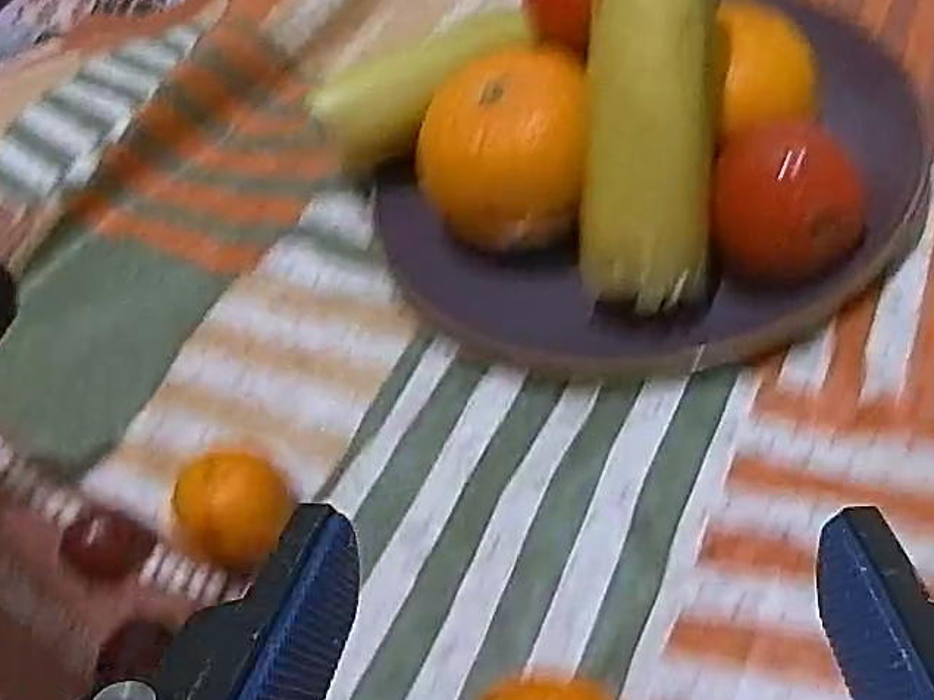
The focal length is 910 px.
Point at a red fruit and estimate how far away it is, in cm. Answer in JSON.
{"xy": [792, 203], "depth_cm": 24.6}
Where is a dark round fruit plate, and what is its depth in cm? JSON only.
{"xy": [522, 308], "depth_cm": 28.1}
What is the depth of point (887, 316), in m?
0.253
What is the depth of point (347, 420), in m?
0.262
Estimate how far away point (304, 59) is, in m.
0.401
